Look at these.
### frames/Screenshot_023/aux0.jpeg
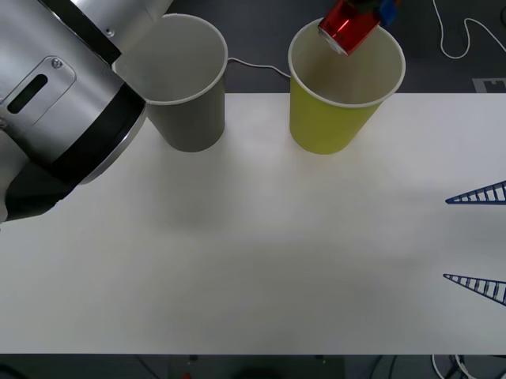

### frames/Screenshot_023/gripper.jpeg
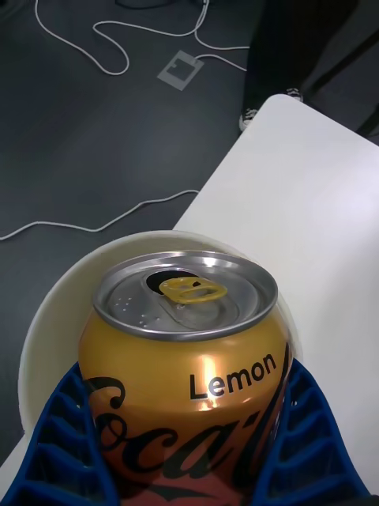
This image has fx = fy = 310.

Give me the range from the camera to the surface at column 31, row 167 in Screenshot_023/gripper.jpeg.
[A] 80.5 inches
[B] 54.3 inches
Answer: B
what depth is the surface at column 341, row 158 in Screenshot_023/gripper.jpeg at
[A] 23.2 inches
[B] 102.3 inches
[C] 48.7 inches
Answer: A
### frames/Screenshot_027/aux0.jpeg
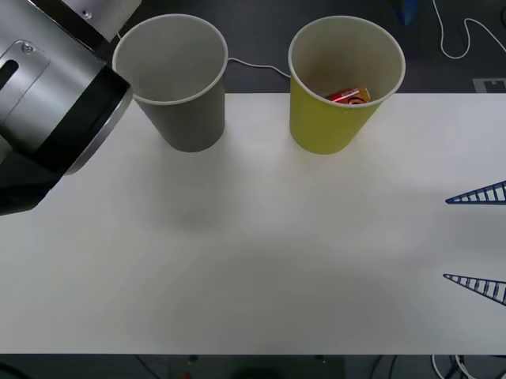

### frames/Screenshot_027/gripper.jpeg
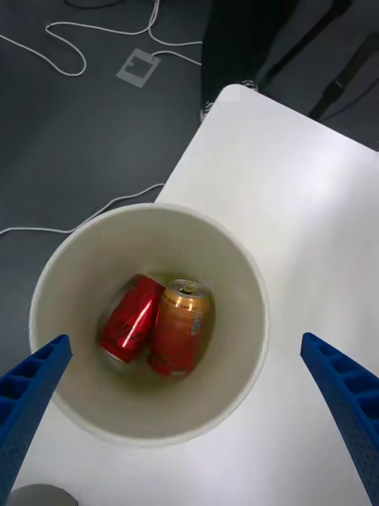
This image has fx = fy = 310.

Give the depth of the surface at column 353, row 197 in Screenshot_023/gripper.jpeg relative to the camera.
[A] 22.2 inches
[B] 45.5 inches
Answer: A
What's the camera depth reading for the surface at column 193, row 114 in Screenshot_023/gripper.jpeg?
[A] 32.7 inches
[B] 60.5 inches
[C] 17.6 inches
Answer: B
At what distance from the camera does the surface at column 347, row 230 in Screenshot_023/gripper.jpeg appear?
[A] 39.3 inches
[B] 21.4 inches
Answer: B
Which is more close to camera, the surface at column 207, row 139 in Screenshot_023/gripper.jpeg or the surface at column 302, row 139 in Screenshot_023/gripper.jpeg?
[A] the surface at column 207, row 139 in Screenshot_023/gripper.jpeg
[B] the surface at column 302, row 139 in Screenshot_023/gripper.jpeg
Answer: B
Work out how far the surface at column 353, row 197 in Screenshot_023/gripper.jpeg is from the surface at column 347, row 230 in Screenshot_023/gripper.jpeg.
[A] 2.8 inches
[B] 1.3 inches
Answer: A
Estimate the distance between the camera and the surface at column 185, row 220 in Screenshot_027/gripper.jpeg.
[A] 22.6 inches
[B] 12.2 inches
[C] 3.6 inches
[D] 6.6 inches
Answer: B
